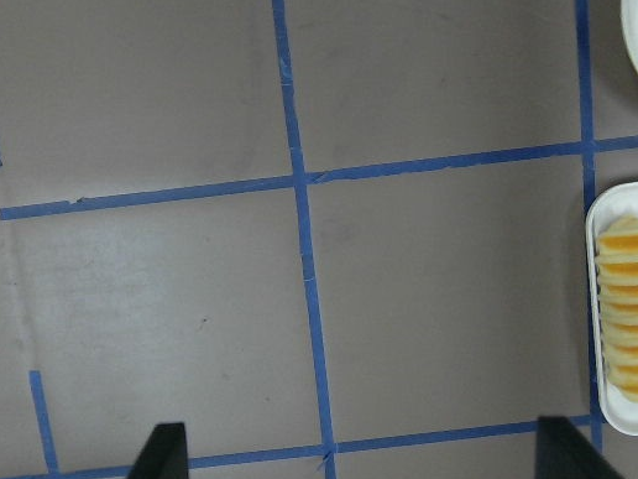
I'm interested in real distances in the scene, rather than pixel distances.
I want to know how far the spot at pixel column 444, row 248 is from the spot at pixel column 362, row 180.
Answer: 3.5in
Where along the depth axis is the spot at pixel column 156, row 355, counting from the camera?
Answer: 19.5in
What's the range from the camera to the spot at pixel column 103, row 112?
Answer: 18.1in
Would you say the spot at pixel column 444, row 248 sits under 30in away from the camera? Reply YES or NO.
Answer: YES
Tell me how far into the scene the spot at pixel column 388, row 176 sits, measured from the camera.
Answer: 18.6in
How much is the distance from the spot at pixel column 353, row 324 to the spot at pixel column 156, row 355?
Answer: 6.7in
